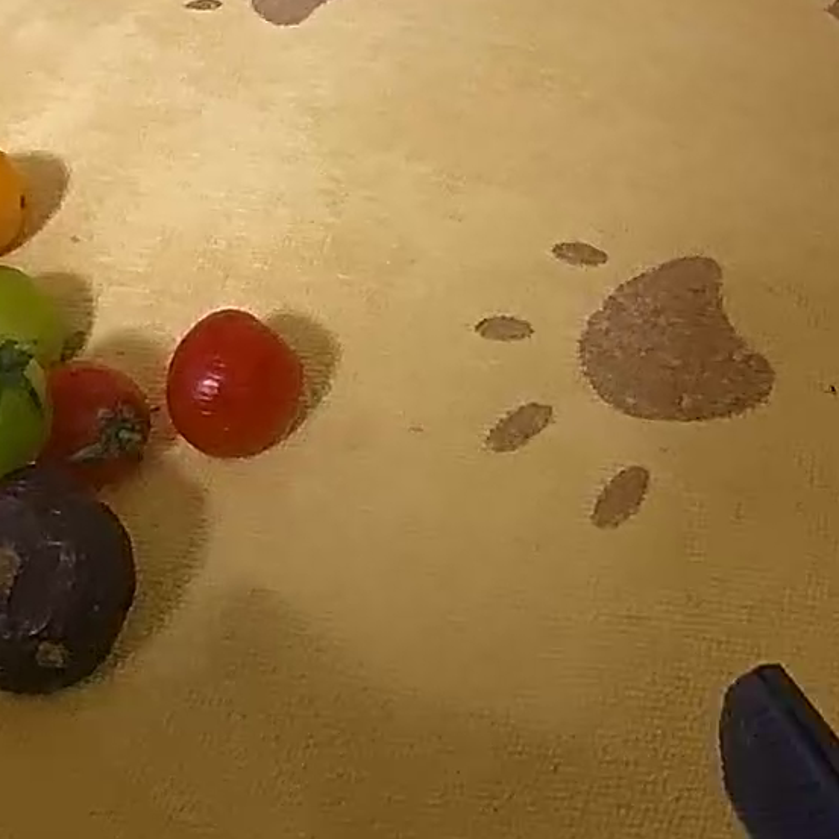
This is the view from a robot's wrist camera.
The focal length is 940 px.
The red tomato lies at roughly 18 cm from the camera.
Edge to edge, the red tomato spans 3 cm.
